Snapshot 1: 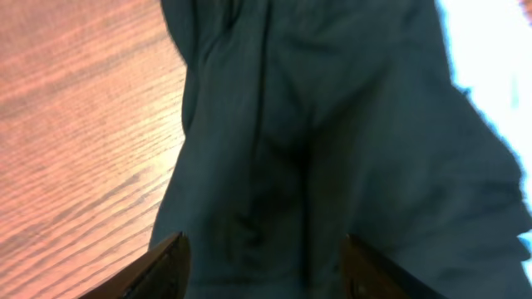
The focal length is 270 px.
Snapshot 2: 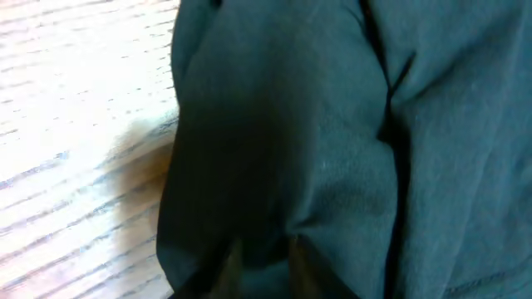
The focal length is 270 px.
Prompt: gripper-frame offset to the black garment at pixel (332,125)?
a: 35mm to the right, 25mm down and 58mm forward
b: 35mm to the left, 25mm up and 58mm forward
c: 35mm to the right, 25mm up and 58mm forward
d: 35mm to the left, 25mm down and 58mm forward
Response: c: 35mm to the right, 25mm up and 58mm forward

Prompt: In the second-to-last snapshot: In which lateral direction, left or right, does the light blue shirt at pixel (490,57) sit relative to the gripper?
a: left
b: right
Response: b: right

